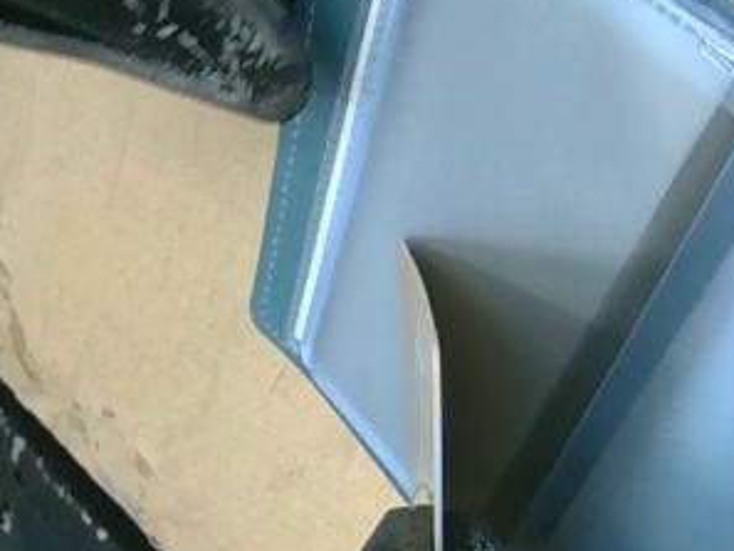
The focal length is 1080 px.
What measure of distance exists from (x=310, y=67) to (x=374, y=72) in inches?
0.44

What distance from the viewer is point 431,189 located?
15.6 cm

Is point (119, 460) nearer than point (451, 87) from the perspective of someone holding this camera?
No

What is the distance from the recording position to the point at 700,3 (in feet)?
0.40

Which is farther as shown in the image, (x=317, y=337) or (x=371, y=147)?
(x=317, y=337)

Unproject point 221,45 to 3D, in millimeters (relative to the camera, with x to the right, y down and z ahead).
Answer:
(-21, -33, 160)

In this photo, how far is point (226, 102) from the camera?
0.17 meters

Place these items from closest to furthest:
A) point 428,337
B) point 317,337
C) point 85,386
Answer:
1. point 428,337
2. point 317,337
3. point 85,386

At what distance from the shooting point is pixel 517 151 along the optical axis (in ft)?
0.47

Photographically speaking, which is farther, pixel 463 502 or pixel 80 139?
pixel 80 139

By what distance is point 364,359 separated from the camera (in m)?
0.17

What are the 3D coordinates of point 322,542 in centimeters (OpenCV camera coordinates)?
(-0.9, 5.3, 21.3)

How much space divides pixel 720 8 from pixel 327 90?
63mm

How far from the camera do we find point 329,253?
0.17 meters

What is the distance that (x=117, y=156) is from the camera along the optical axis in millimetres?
256

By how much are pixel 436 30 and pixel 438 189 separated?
0.071 ft

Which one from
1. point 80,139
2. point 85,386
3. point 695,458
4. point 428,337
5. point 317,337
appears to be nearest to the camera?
point 695,458

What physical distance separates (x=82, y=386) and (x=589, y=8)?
0.656 feet

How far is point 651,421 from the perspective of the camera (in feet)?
0.44

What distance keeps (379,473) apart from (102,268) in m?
0.11

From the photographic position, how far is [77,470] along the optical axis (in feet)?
1.00

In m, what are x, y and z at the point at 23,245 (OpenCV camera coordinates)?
(-0.095, -0.008, 0.308)

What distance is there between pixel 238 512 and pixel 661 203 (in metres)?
0.14
